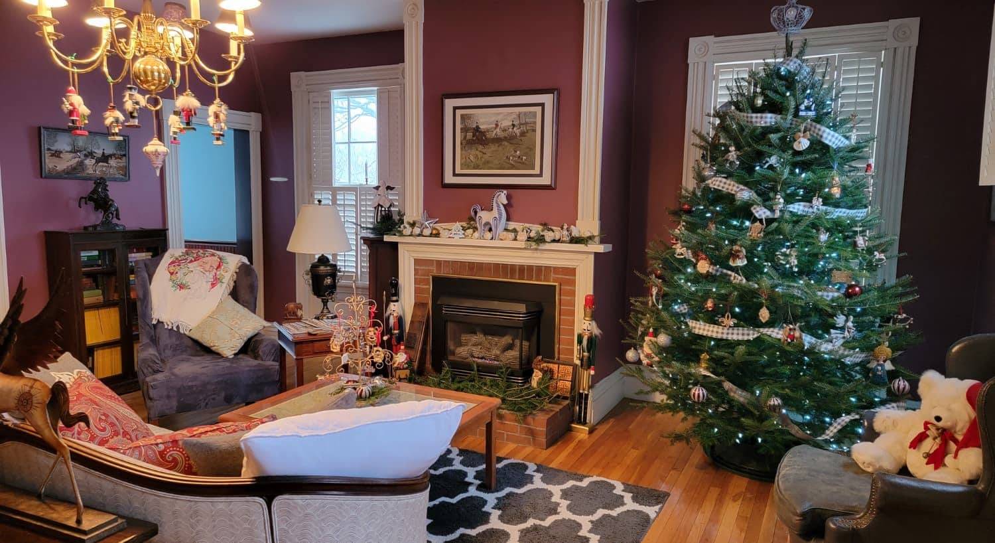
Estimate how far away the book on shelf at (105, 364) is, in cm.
451.6
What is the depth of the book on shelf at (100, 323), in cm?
446.5
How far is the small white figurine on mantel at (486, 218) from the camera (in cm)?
404.7
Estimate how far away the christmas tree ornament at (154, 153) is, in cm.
280.7
